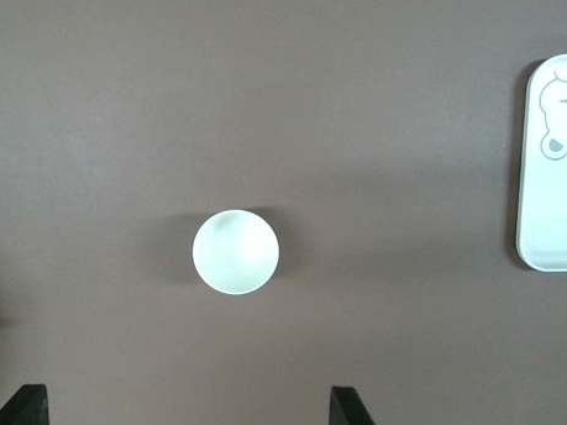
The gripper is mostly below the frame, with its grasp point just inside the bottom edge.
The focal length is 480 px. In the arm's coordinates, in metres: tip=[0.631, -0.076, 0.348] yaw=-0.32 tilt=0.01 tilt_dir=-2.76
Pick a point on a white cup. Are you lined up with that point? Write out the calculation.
White cup: pixel (235, 245)
Going straight down, the gripper lands at: (210, 271)
Offset right in the image ≈ 0.023 m
Offset up in the image ≈ 0.022 m
Image right, in the arm's axes = (cos(yaw), sin(yaw)) = (cos(-0.32), sin(-0.32)) = (0.949, -0.315)
Image up, in the arm's axes = (-sin(yaw), cos(yaw)) = (0.315, 0.949)
Move = offset right × image right + offset up × image up = 0.023 × (0.949, -0.315) + 0.022 × (0.315, 0.949) = (0.029, 0.014) m
Goal = tip + move = (0.631, -0.076) + (0.029, 0.014) = (0.660, -0.062) m
Distance to move = √(0.029² + 0.014²) = 0.032 m
Lined up (within 0.02 m)? 0.032 ≥ 0.02, so no
